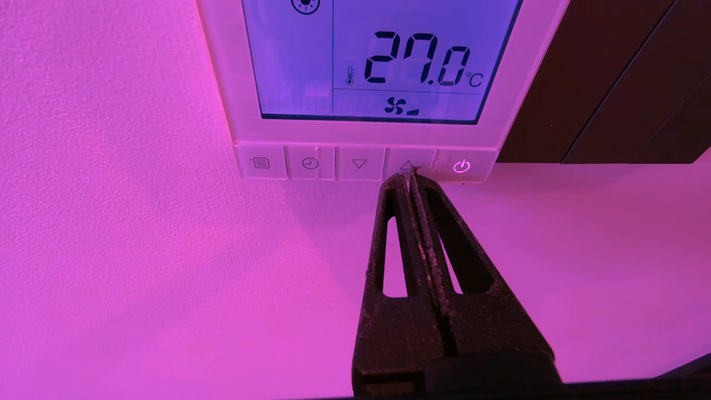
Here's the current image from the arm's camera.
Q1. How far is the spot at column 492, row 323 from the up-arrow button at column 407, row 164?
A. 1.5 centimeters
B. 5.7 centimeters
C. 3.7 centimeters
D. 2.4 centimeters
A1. B.

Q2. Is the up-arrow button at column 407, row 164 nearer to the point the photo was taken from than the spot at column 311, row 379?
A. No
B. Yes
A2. B.

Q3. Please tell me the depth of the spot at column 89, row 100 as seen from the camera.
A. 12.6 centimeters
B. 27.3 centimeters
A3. A.

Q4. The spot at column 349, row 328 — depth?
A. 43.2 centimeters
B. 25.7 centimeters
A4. B.

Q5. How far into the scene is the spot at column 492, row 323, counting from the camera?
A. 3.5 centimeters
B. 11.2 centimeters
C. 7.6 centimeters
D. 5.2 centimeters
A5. C.

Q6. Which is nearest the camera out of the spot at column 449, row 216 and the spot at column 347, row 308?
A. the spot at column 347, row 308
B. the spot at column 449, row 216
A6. B.

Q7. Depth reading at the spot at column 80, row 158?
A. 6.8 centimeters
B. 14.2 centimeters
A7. B.

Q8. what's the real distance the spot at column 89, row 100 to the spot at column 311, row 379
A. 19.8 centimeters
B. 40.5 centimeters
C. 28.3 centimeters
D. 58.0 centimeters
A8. C.

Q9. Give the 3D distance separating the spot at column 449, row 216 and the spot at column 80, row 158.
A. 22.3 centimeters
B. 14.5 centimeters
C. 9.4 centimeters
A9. B.

